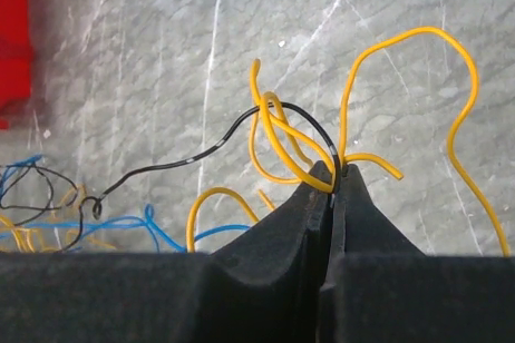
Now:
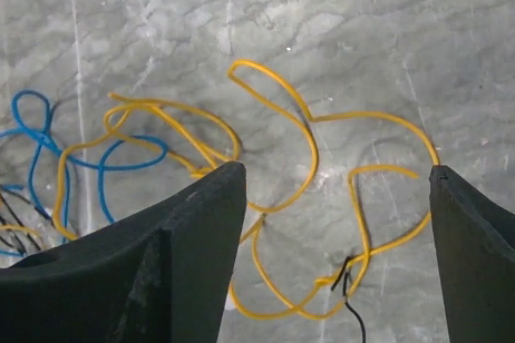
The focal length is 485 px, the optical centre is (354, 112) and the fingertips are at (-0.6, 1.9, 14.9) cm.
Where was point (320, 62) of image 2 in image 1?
[379, 151]
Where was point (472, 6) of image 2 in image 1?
[487, 105]
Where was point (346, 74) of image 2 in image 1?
[398, 158]
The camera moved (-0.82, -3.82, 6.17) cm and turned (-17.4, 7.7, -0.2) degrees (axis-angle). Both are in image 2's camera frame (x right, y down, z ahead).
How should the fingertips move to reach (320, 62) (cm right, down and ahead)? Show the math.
In image 1: (379, 151)
Lens distortion: small
Corrected for the turn = (379, 151) rotated by (17.4, -7.7, 0.2) degrees = (313, 1)
Disparity in y = 1 - 62 = -61 px
Pixels from centre = 1 - 112 = -111 px
Depth = (focal length × move down - pixels from centre × move ahead) / disparity = (485 × (-3.82) - (-111) × 6.17) / (-61) = (-1852.7 - (-684.87)) / (-61) = -1167.83 / (-61) = 19.1 cm
Right of the camera = (x - centre x) × depth / focal length = (320 - 354) × 19.1 / 485 = -1.3 cm
Down from the camera = (y - centre y) × depth / focal length = (62 - 112) × 19.1 / 485 = -2.0 cm
Offset = (right, down, depth) - fingertips = (-1.3, -2.0, 19.1) - (-0.6, 1.9, 14.9) = (-0.7, -3.9, 4.2) cm
Between the fingers? no
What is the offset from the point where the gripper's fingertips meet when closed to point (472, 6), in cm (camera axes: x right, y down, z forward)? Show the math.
In image 1: (487, 105)
Lens distortion: small
Corrected for the turn = (487, 105) rotated by (17.4, -7.7, 0.2) degrees = (424, -45)
Disparity in y = -45 - 6 = -51 px
Pixels from centre = -45 - 112 = -157 px
Depth = (focal length × move down - pixels from centre × move ahead) / disparity = (485 × (-3.82) - (-157) × 6.17) / (-51) = (-1852.7 - (-968.69)) / (-51) = -884.01 / (-51) = 17.3 cm
Right of the camera = (x - centre x) × depth / focal length = (472 - 354) × 17.3 / 485 = 4.2 cm
Down from the camera = (y - centre y) × depth / focal length = (6 - 112) × 17.3 / 485 = -3.8 cm
Offset = (right, down, depth) - fingertips = (4.2, -3.8, 17.3) - (-0.6, 1.9, 14.9) = (4.8, -5.7, 2.4) cm
Between the fingers? no
